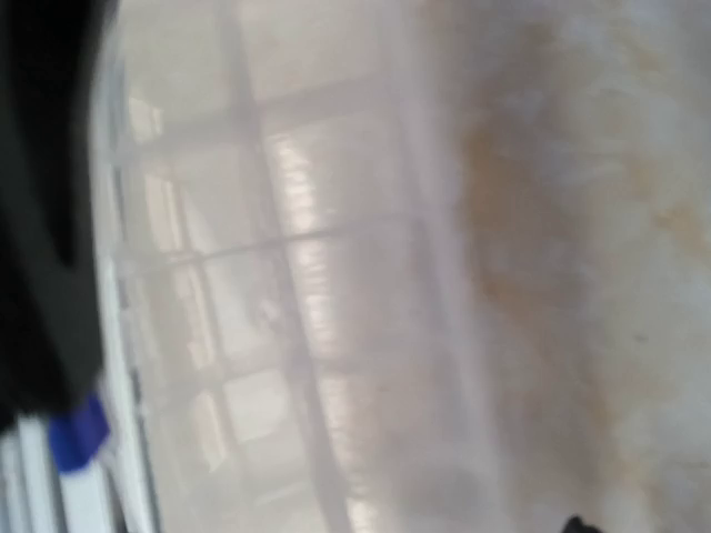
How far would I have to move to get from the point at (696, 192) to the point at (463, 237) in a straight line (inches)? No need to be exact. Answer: They're about 3 inches apart.
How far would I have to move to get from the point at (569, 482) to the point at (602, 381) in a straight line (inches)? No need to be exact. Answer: They're about 1 inch apart.
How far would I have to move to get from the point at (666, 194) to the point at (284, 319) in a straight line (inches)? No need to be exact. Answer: They're about 5 inches apart.
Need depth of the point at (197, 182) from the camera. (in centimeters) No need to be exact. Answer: Roughly 20 centimeters.
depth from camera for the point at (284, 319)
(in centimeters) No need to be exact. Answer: Close to 18 centimeters.
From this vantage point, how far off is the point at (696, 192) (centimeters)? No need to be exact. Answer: 15 centimeters or so.
